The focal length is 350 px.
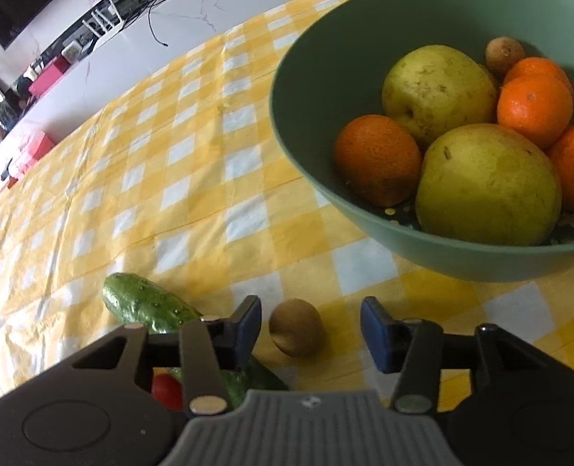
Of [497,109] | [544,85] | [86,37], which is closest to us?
[544,85]

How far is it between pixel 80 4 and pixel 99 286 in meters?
1.851

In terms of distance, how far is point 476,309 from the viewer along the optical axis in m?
0.139

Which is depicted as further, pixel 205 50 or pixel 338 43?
pixel 205 50

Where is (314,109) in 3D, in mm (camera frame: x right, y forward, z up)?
(13, 165, 61)

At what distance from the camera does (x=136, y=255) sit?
25.2cm

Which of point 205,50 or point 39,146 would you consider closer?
point 205,50

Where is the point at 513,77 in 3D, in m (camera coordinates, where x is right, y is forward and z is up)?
(0.124, 0.149, 0.086)

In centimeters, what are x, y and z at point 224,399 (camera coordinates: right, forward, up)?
(-1.2, 6.1, -3.2)

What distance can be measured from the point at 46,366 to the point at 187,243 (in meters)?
0.187

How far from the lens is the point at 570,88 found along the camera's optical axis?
131 mm

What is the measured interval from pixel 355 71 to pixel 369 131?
0.055 meters

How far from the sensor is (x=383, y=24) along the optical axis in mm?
177

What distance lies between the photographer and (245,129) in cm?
27.4

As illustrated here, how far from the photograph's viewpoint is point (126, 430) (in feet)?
0.155

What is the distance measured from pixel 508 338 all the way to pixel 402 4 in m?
0.195

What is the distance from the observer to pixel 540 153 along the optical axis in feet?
0.362

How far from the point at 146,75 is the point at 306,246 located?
5.425 feet

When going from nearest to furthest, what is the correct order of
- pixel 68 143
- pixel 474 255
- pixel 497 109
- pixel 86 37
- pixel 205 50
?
pixel 474 255 < pixel 497 109 < pixel 205 50 < pixel 68 143 < pixel 86 37

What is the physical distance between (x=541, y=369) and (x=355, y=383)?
0.329 ft

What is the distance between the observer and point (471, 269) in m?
0.100

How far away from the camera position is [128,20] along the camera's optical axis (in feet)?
4.377

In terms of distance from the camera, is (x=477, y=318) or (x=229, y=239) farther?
(x=229, y=239)
